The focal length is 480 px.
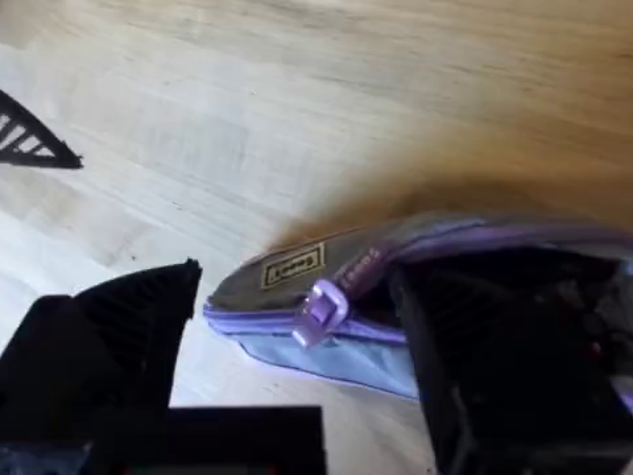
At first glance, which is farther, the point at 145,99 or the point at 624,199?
the point at 145,99

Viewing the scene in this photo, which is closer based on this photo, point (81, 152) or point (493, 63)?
point (493, 63)

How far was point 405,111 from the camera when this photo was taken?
0.982 ft

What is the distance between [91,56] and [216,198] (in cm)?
16.6

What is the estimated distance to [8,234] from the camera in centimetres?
40.5

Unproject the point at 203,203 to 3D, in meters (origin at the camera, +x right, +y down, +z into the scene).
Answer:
(-0.081, -0.024, 0.343)

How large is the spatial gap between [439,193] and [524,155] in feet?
0.163

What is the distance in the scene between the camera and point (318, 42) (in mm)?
317

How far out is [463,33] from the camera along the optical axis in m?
0.289

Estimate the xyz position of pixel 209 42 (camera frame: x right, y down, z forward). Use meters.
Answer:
(-0.078, -0.141, 0.343)

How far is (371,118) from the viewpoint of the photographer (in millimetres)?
306

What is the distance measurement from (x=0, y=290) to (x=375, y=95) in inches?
14.01

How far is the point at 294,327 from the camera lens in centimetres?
20.9

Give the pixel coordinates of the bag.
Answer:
[315, 269]

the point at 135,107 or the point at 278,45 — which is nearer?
the point at 278,45

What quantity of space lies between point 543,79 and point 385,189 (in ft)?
0.346

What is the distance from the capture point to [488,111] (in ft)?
0.934

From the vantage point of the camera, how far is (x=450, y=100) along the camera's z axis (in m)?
0.291
